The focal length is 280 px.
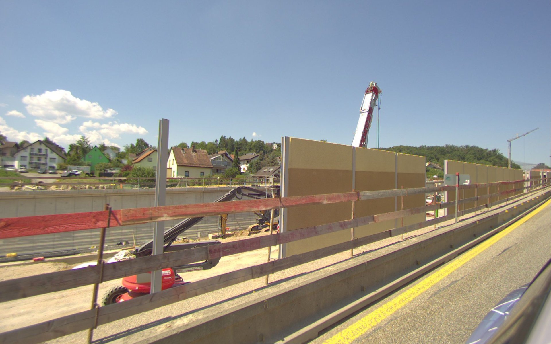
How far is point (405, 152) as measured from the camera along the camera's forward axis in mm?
19028

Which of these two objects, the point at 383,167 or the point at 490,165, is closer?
the point at 383,167

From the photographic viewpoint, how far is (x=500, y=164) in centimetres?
3869

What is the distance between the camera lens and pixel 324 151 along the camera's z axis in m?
13.3

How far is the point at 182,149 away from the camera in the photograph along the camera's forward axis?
7008 cm

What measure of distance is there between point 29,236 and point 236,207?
17308mm

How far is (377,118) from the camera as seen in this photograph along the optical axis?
28170 mm

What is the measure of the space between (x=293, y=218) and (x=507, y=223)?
6.84 m

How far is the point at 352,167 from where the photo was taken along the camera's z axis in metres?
14.8

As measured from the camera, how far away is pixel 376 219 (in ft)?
53.1

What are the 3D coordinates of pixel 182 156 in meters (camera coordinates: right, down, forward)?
(-21.23, -2.72, 67.91)

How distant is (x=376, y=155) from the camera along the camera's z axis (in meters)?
16.4

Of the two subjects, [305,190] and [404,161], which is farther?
[404,161]

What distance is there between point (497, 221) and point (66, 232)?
2838 cm

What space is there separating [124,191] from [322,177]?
70.0 feet

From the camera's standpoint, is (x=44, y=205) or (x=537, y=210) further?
(x=44, y=205)

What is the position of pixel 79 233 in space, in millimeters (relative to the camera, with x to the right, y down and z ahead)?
(-16360, 5325, 24267)

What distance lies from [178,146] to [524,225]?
2698 inches

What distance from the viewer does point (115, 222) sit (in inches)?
1033

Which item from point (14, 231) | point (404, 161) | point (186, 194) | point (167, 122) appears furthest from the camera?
point (186, 194)

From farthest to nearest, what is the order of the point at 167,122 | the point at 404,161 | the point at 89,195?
the point at 89,195, the point at 404,161, the point at 167,122

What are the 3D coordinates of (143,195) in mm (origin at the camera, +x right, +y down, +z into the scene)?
(-12810, 2588, 28372)

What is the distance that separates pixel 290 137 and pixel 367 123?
16.4 meters
